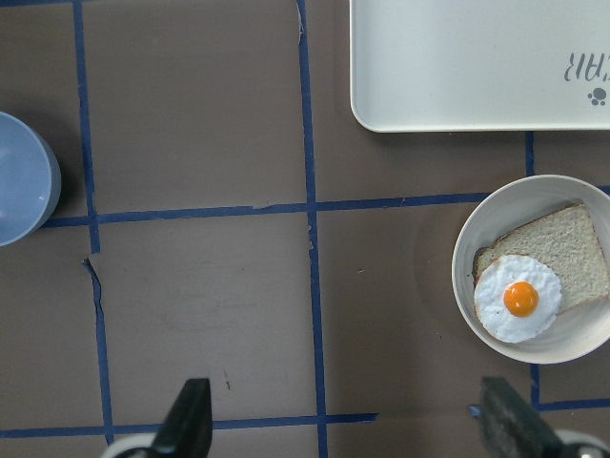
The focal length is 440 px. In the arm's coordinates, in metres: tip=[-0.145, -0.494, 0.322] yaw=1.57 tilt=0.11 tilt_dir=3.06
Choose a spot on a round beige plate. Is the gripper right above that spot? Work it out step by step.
Round beige plate: at (573, 339)
Going straight down, the gripper lands at: (319, 280)
Error right in the image ~ 0.274 m
Error up in the image ~ -0.070 m
Image right, in the arm's axes = (cos(yaw), sin(yaw)) = (cos(1.57), sin(1.57)) = (0.001, 1.000)
Image up, in the arm's axes = (-sin(yaw), cos(yaw)) = (-1.000, 0.001)
Move = error right * image right + error up * image up = 0.274 * (0.001, 1.000) + (-0.070) * (-1.000, 0.001) = (0.070, 0.274) m
New position = tip + move = (-0.145, -0.494) + (0.070, 0.274) = (-0.075, -0.220) m
Length of the move = sqrt(0.070**2 + 0.274**2) = 0.283 m
Lined up (within 0.02 m)? 0.283 >= 0.02, so no
